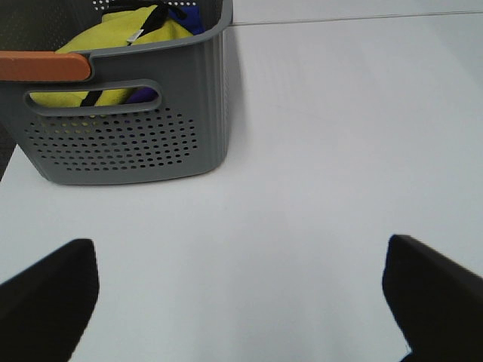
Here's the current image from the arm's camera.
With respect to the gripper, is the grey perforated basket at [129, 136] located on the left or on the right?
left
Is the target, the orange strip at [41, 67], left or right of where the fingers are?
left
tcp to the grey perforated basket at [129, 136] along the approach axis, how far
250mm
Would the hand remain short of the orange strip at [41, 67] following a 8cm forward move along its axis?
yes
